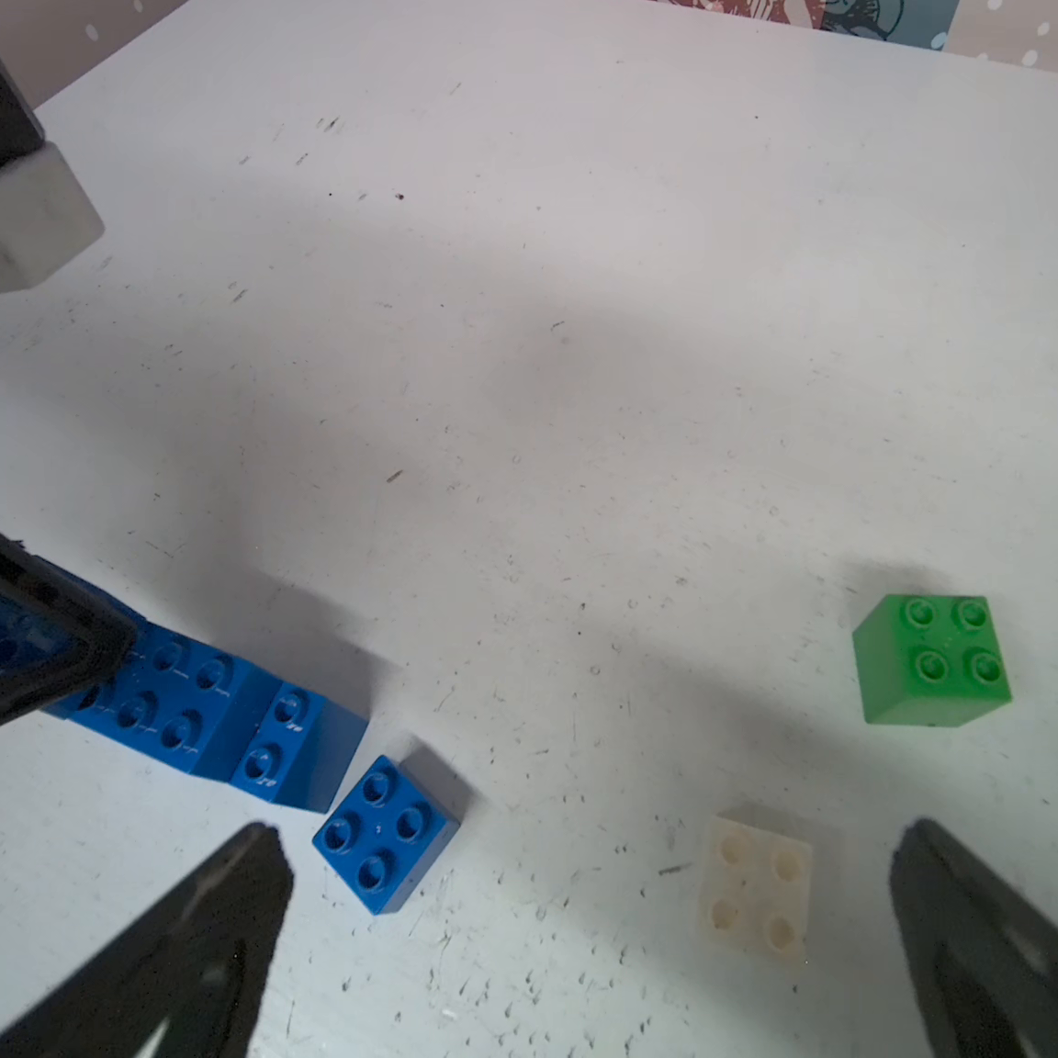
Q1. If the right half of the photo were blacked out, could you still see the green brick seen at (x=934, y=677)?
A1. no

Q2. Two claims: the blue brick seen at (x=388, y=830) is to the left of the green brick seen at (x=934, y=677), or the blue brick seen at (x=388, y=830) is to the right of the green brick seen at (x=934, y=677), from the camera's view. Which direction appears in the false claim: right or left?
A2. right

